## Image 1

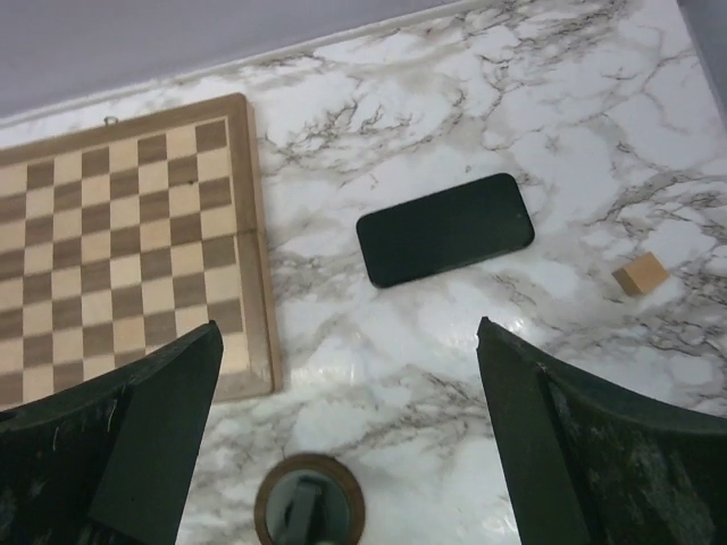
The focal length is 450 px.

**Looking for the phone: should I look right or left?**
right

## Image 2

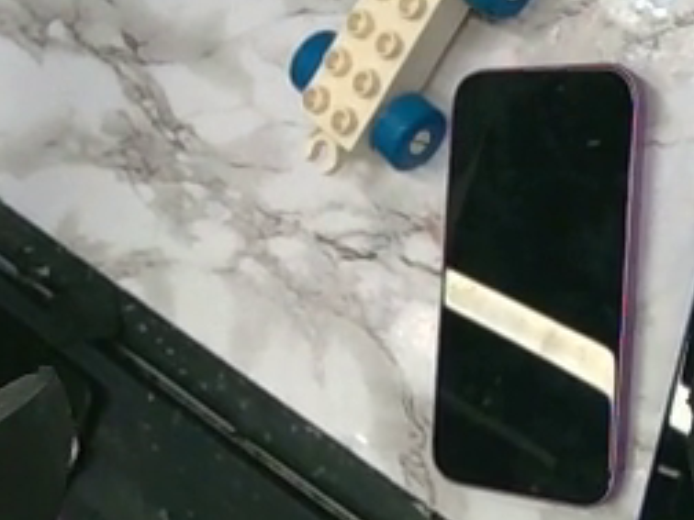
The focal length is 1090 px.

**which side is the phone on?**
right

